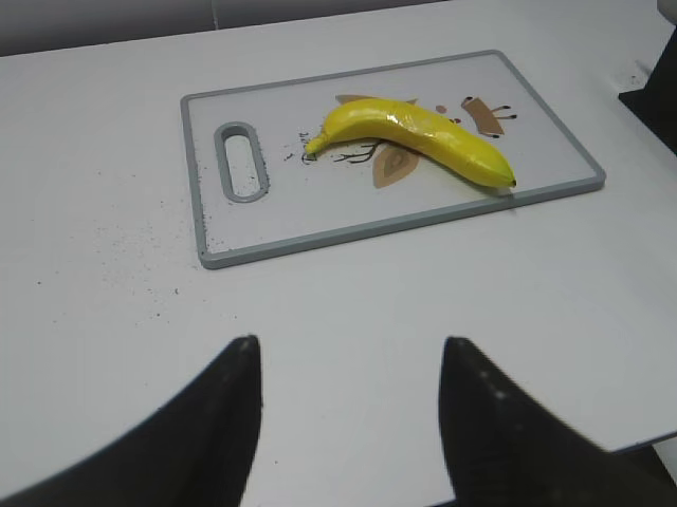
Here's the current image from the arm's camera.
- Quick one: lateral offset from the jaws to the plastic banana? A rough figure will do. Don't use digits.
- Right six centimetres.
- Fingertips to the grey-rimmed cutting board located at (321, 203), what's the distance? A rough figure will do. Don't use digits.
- Thirty-four centimetres.
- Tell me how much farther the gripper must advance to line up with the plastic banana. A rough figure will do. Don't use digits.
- Thirty-seven centimetres.
